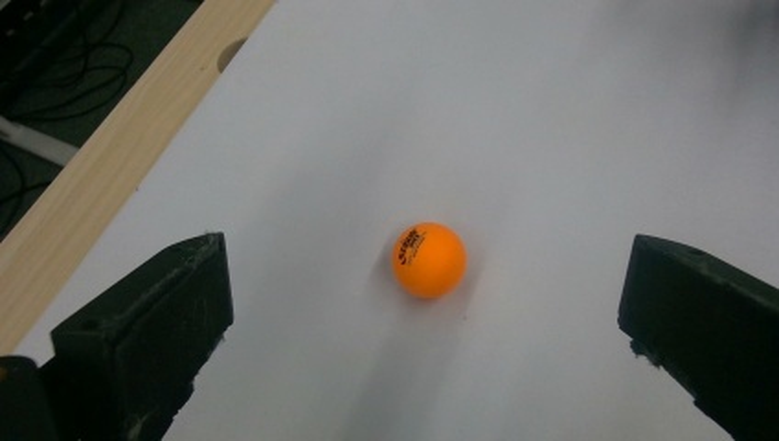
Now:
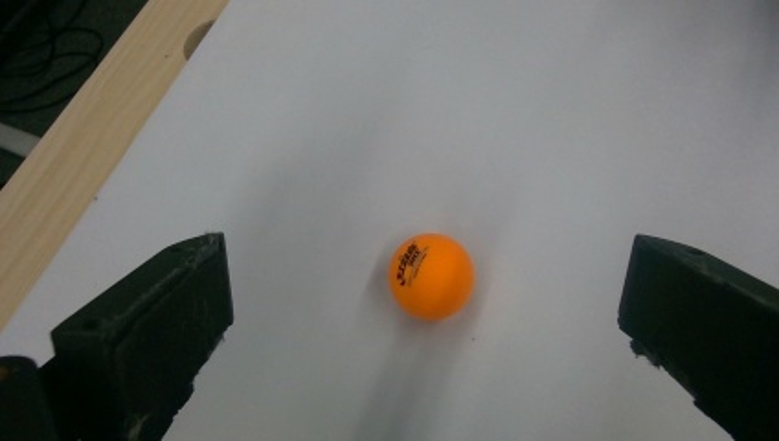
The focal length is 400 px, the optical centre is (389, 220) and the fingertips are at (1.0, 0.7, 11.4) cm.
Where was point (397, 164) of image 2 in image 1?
[404, 164]
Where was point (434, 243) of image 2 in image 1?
[432, 230]
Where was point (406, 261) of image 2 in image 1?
[407, 244]
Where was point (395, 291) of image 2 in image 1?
[397, 269]
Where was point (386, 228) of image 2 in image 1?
[392, 220]
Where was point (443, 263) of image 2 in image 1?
[439, 247]
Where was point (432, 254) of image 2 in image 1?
[430, 238]
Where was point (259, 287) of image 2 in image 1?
[273, 272]
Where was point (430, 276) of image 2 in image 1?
[427, 258]
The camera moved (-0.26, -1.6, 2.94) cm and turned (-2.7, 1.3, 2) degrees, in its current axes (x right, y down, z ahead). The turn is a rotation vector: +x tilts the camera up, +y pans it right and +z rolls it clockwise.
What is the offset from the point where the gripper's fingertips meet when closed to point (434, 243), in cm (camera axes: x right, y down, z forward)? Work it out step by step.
Same point in image 1: (432, 230)
Lens distortion: small
Without the rotation = (432, 230) rotated by (2.7, -1.3, -2) degrees = (423, 210)
Disparity in y = 210 - 243 = -33 px
Pixels from centre = 210 - 220 = -10 px
Depth = (focal length * move down - pixels from centre * move ahead) / disparity = (400 * (-1.6) - (-10) * 2.94) / (-33) = (-640 - (-29.4)) / (-33) = -610.6 / (-33) = 18.5 cm
Right of the camera = (x - centre x) * depth / focal length = (434 - 389) * 18.5 / 400 = 2.1 cm
Down from the camera = (y - centre y) * depth / focal length = (243 - 220) * 18.5 / 400 = 1.1 cm
From the fingertips = (right, down, depth) - fingertips = (2.1, 1.1, 18.5) - (1.0, 0.7, 11.4) = (1.1, 0.4, 7.1) cm
Between the fingers? no
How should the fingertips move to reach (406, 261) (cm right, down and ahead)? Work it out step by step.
Same point in image 1: (407, 244)
Lens distortion: small
Without the rotation = (407, 244) rotated by (2.7, -1.3, -2) degrees = (398, 225)
Disparity in y = 225 - 261 = -36 px
Pixels from centre = 225 - 220 = 5 px
Depth = (focal length * move down - pixels from centre * move ahead) / disparity = (400 * (-1.6) - 5 * 2.94) / (-36) = (-640 - 14.7) / (-36) = -654.7 / (-36) = 18.2 cm
Right of the camera = (x - centre x) * depth / focal length = (406 - 389) * 18.2 / 400 = 0.8 cm
Down from the camera = (y - centre y) * depth / focal length = (261 - 220) * 18.2 / 400 = 1.9 cm
From the fingertips = (right, down, depth) - fingertips = (0.8, 1.9, 18.2) - (1.0, 0.7, 11.4) = (-0.2, 1.2, 6.8) cm
Between the fingers? no
